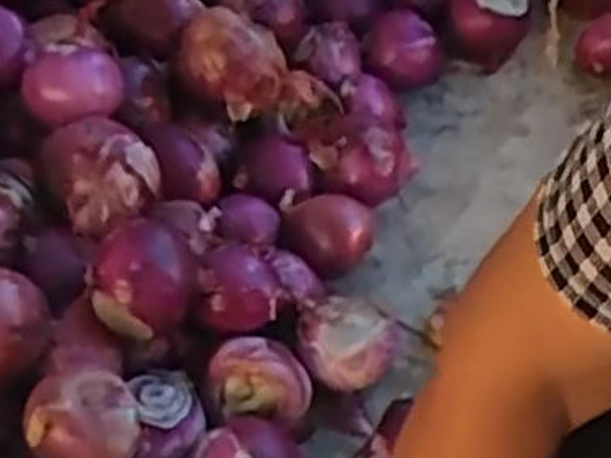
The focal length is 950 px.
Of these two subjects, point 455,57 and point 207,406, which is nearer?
point 207,406

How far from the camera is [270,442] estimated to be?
29.27 inches

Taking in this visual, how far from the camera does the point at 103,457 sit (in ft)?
2.228

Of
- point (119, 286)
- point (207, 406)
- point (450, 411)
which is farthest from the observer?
point (207, 406)

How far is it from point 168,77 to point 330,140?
16.7 cm

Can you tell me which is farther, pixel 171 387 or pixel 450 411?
pixel 171 387

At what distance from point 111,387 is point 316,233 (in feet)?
0.852

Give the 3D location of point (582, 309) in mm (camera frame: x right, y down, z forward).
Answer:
(105, 31, 364)

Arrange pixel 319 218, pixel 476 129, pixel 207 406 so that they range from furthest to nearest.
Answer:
pixel 476 129
pixel 319 218
pixel 207 406

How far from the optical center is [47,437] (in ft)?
2.143

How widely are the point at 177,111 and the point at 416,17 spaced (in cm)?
29.1

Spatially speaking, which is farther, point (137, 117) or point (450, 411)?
point (137, 117)

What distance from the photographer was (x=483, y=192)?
994 millimetres

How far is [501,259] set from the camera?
0.422 meters

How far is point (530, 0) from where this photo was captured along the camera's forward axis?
1.083 metres

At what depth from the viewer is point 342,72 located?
1044 millimetres

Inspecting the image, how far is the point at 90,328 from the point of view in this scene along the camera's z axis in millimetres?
758

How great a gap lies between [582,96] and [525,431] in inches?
29.10

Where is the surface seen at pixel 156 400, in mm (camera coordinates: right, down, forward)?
(-120, 138, 762)

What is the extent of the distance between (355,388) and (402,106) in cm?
35.8

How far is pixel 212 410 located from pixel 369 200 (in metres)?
0.274

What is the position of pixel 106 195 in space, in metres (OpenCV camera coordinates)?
(-0.162, -0.027, 0.772)

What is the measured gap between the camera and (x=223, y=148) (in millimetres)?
953
